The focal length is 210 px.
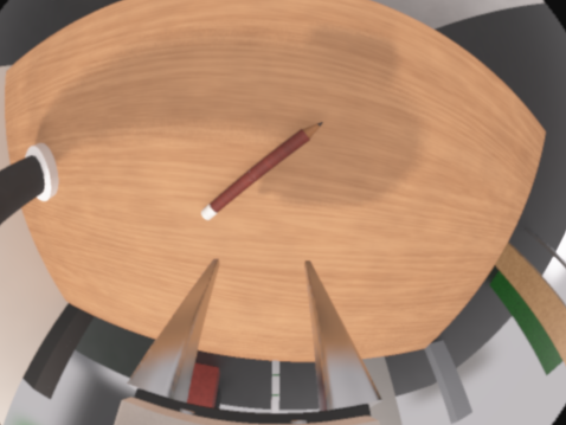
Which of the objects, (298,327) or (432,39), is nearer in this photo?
(432,39)

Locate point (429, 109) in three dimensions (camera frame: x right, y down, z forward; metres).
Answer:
(0.150, -0.106, 0.167)

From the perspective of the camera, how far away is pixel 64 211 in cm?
21.1

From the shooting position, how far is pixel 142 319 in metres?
0.321

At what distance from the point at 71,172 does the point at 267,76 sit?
279mm

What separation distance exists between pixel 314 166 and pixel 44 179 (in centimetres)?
36.9

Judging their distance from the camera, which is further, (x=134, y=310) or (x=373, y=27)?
(x=134, y=310)

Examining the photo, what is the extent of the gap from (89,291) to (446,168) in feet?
2.109

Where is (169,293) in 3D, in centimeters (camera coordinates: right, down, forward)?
(-17.1, 12.2, 27.8)

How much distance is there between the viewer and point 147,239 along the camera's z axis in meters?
0.233

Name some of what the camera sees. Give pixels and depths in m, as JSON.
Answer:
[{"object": "marker", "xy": [259, 169], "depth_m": 0.185}]

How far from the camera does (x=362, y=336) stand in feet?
1.118

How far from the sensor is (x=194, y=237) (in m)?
0.232

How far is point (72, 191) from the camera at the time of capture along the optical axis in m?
0.197

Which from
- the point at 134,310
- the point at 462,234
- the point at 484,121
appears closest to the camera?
the point at 484,121

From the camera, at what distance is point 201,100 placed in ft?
0.542

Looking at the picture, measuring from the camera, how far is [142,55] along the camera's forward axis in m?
0.137

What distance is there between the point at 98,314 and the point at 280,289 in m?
0.463
